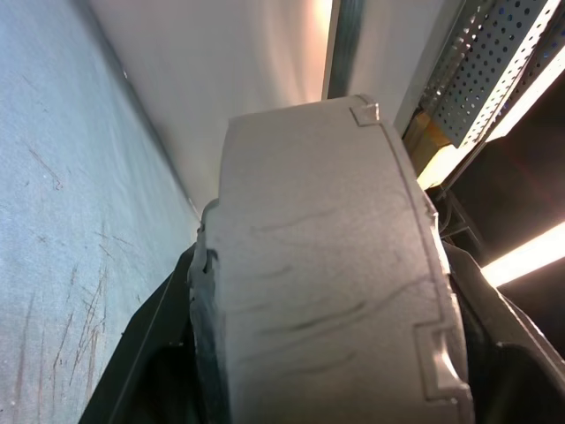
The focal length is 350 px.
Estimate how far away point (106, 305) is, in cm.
21.0
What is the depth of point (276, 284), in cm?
6.1
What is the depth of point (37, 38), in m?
0.266
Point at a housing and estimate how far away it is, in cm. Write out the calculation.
Position in the image: (327, 275)
Edge pixels: (190, 293), (445, 254)
Size in pixels = sqrt((445 - 190)^2 + (293 - 254)^2) = 258 px
Physical size: about 4.9 cm
Depth = focal length * physical size / size in pixels = 350 * 4.9 / 258 = 6.6 cm
